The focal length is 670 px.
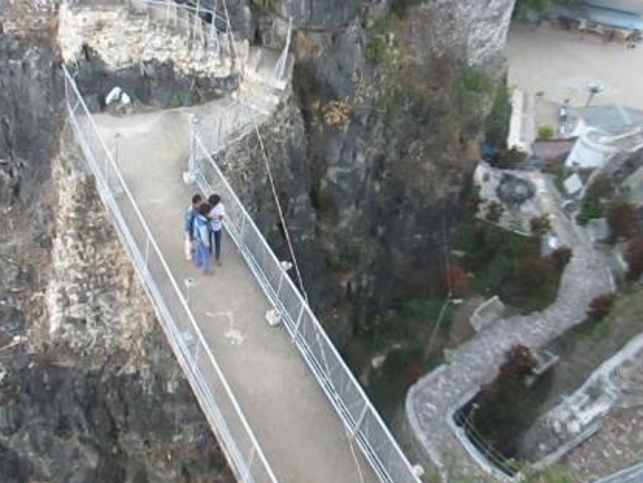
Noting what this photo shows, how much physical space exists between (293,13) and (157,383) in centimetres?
953

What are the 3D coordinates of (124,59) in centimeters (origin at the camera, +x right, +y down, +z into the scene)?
(-454, -420, 1516)

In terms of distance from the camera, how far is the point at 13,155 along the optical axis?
16454 mm

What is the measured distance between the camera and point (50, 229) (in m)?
15.2

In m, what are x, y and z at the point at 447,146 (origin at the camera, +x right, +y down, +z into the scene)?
(3.89, -2.97, 20.89)

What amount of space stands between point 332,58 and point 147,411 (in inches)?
390

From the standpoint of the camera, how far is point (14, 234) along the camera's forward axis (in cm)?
1642

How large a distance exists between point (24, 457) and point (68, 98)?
30.2 ft

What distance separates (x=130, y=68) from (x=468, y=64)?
43.0 feet

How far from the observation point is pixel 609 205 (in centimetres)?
2335

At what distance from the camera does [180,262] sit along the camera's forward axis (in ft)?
40.4

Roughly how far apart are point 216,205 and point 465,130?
12.6m

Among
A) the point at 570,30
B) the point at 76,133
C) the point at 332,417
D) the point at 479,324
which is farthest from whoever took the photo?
the point at 570,30

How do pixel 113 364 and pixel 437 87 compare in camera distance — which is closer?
pixel 113 364

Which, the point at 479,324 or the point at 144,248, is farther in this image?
the point at 479,324

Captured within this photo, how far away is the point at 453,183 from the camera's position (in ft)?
70.0

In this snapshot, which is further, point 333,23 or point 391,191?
point 391,191

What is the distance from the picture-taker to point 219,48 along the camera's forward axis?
52.3ft

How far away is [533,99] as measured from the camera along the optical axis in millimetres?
34135

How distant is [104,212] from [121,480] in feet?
24.1

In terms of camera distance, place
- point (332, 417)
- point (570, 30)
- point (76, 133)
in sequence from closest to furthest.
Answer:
point (332, 417) < point (76, 133) < point (570, 30)

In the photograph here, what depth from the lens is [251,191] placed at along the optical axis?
599 inches

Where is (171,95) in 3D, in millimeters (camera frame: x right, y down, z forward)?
(-3546, -3454, 15571)
